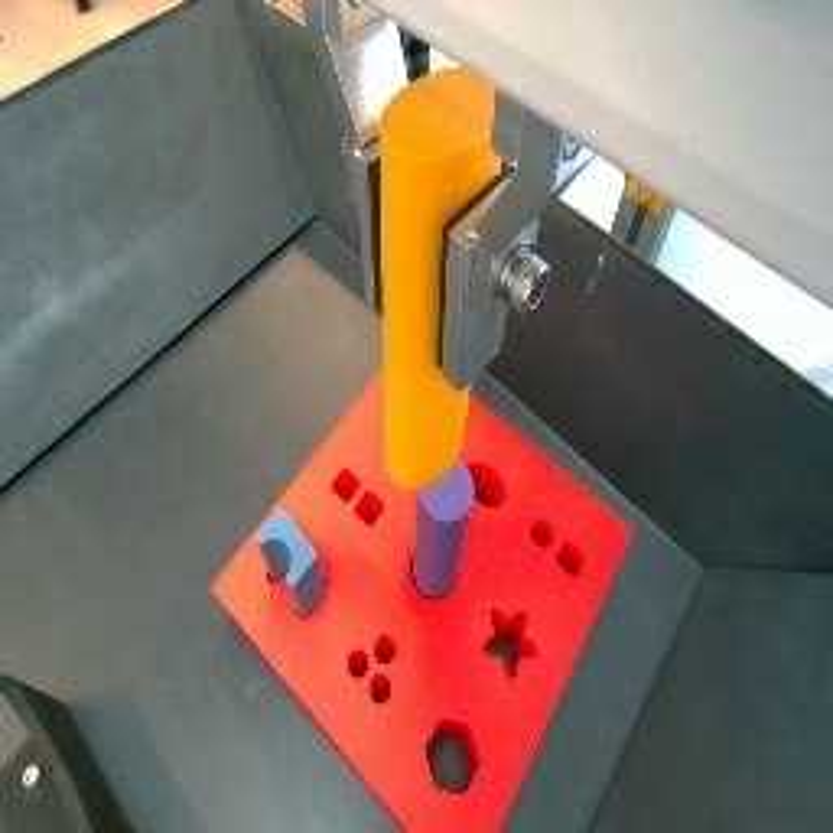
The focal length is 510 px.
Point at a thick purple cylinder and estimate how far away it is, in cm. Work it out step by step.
Location: (447, 505)
Opposite edges: (417, 524), (462, 534)
Span in pixels = sqrt((462 - 417)**2 + (534 - 524)**2) = 46 px
Physical span ~ 2.7 cm
Depth = focal length * physical span / span in pixels = 510 * 2.7 / 46 = 29.9 cm
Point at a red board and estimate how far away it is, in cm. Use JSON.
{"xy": [385, 668], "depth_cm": 35.1}
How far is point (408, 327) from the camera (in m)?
0.143
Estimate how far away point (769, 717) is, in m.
0.329
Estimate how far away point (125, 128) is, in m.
0.501
